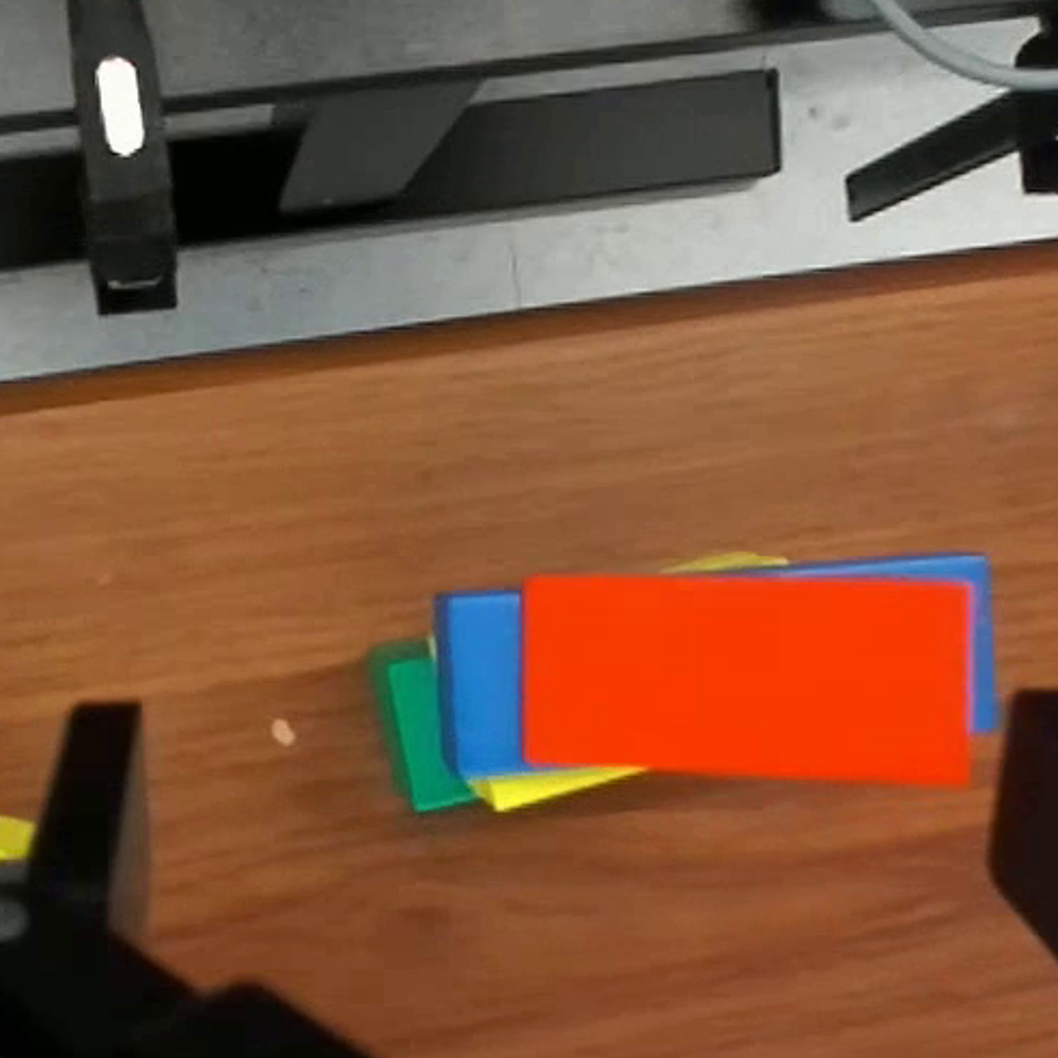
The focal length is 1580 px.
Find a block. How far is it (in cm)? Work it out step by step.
Location: (740, 677)
Endpoints: (522, 671), (968, 683)
Span in the image = √((968 - 522)² + (683 - 671)²) = 446 px
True span ≈ 6.6 cm
Depth = focal length · true span / span in the image = 1580 · 6.6 / 446 = 23.4 cm
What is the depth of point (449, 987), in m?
0.335
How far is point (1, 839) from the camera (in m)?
0.306
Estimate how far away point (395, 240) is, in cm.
104.1
